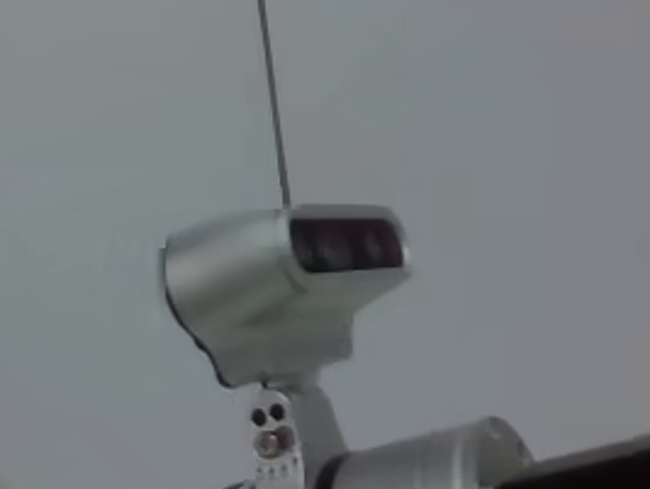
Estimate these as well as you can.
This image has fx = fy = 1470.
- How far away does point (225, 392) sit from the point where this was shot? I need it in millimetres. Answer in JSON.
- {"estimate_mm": 788}
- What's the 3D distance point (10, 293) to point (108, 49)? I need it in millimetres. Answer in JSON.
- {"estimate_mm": 139}
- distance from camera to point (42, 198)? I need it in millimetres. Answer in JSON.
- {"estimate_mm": 769}
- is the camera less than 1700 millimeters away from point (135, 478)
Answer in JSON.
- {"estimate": true}
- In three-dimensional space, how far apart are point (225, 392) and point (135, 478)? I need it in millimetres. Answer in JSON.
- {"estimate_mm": 65}
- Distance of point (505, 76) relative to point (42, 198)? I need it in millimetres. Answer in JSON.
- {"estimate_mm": 261}
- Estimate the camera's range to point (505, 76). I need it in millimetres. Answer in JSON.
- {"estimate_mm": 817}
